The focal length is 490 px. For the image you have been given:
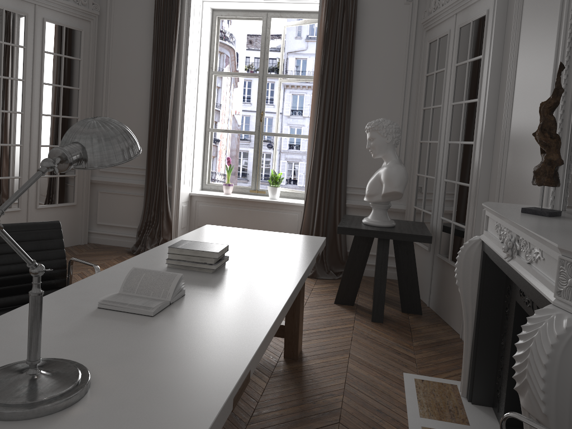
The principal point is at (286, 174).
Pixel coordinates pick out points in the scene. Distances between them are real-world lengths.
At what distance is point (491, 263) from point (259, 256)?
4.24 feet

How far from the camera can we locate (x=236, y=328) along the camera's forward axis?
173 centimetres

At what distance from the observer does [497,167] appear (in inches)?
141

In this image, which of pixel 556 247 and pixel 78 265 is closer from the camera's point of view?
pixel 556 247

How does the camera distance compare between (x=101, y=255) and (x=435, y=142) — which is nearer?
(x=435, y=142)

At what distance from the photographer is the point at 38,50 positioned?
204 inches

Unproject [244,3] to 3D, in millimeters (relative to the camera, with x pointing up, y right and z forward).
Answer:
(2055, -501, 5940)

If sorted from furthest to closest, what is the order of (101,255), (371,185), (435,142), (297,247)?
(101,255) → (435,142) → (371,185) → (297,247)

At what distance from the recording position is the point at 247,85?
914 centimetres

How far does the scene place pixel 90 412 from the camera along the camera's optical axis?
1155 millimetres

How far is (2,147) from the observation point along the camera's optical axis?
4.93 meters

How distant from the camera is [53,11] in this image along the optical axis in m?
5.29

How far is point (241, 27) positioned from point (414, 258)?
6219mm

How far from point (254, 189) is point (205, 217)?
712 mm

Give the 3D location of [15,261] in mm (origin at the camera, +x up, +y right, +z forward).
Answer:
(-411, -1284, 2343)

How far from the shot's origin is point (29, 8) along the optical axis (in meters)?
5.04

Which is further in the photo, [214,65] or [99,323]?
[214,65]

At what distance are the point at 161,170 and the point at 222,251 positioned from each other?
346 cm

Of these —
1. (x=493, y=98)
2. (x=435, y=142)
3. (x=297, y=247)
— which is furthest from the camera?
(x=435, y=142)

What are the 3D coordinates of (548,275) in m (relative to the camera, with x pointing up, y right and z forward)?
(-0.36, 0.94, 1.76)

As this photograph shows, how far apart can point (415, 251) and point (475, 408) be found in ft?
7.44

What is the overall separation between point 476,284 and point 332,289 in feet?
7.13

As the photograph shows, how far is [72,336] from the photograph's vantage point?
61.6 inches
